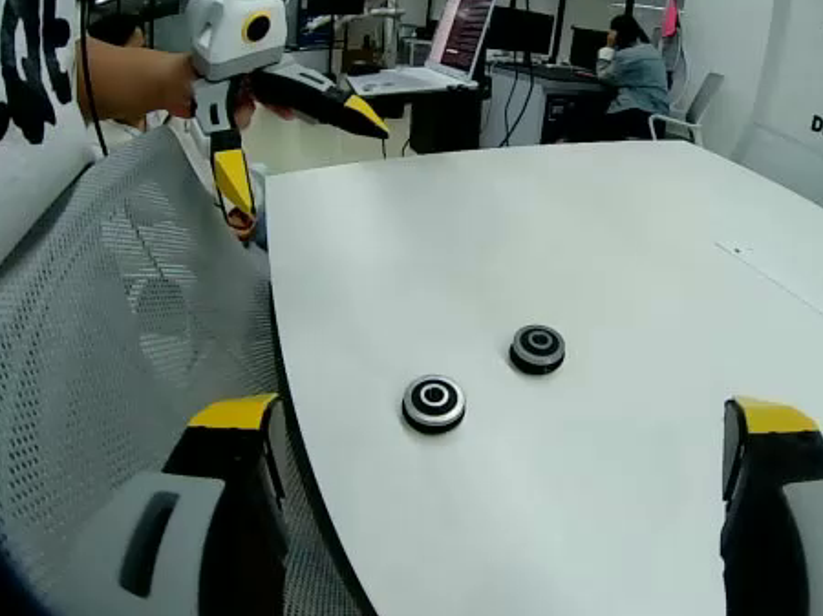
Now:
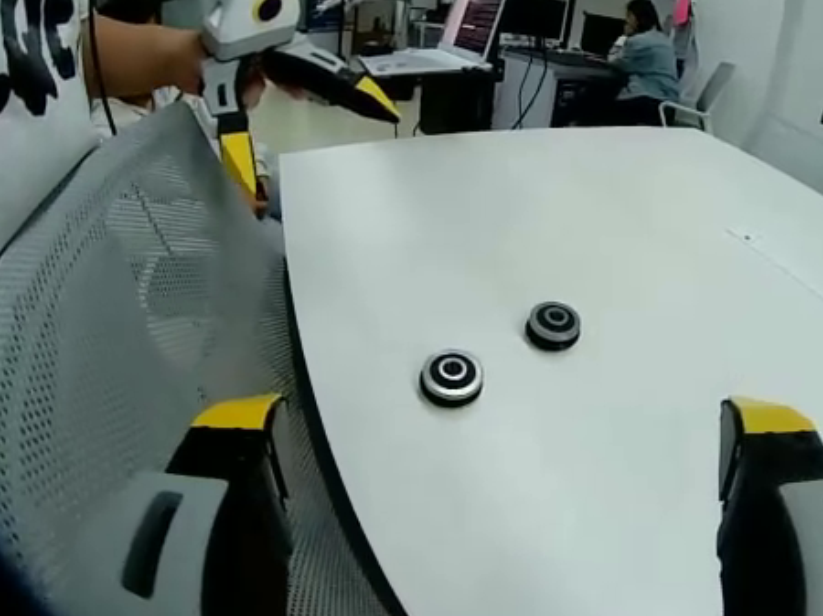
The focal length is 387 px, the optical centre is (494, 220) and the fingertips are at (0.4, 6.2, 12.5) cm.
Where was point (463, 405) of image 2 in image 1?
[445, 431]
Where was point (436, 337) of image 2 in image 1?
[418, 362]
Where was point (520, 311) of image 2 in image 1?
[503, 335]
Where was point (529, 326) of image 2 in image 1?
[513, 350]
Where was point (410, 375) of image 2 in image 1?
[392, 402]
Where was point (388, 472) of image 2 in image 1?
[372, 497]
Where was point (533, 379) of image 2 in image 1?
[517, 402]
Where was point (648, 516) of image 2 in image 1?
[638, 534]
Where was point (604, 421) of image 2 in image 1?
[590, 443]
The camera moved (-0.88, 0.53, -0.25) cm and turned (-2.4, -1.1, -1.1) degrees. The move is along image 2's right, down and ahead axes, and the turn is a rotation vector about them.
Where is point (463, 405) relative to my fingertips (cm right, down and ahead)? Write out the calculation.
In image 1: (445, 431)
Lens distortion: too large to triangulate
Estimated depth: about 24.0 cm
Right of the camera: about -2.1 cm
Down from the camera: about 12.6 cm
Offset = (right, down, depth) - fingertips = (-2.1, 12.6, 24.0) - (0.4, 6.2, 12.5) = (-2.5, 6.4, 11.5) cm
Is that point where the fingertips would close? no
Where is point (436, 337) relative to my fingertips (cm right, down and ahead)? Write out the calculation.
In image 1: (418, 362)
Lens distortion: too large to triangulate
Estimated depth: about 29.5 cm
Right of the camera: about -4.6 cm
Down from the camera: about 9.3 cm
Offset = (right, down, depth) - fingertips = (-4.6, 9.3, 29.5) - (0.4, 6.2, 12.5) = (-5.0, 3.1, 17.0) cm
Is that point where the fingertips would close? no
